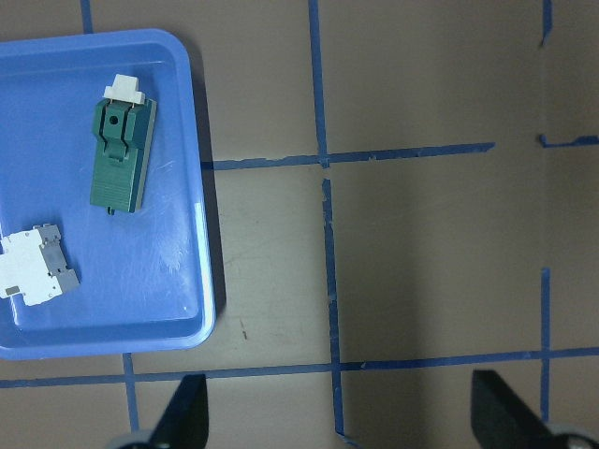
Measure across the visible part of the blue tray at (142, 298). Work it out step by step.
Real size: about 33.3 cm
Opposite edges: (86, 35), (108, 353)
Size in pixels = sqrt((108 - 86)^2 + (353 - 35)^2) = 319 px
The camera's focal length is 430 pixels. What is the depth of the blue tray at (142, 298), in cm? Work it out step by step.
Depth = focal length * real size / size in pixels = 430 * 33.3 / 319 = 44.9 cm
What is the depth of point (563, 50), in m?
0.46
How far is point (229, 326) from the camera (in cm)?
49.6
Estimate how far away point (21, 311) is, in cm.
49.4
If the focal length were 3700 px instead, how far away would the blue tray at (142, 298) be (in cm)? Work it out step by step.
Depth = focal length * real size / size in pixels = 3700 * 33.3 / 319 = 386.2 cm
